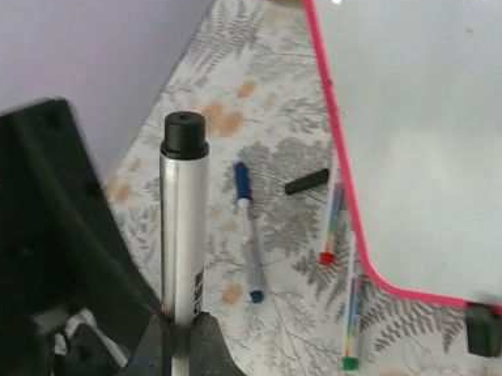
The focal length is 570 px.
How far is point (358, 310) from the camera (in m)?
0.385
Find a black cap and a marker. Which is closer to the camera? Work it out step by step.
Black cap: pixel (186, 124), depth ≈ 11.3 cm
Marker: pixel (243, 200), depth ≈ 50.4 cm
Depths: 11.3 < 50.4
Closer: black cap
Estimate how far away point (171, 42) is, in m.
0.777
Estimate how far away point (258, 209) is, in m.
0.501
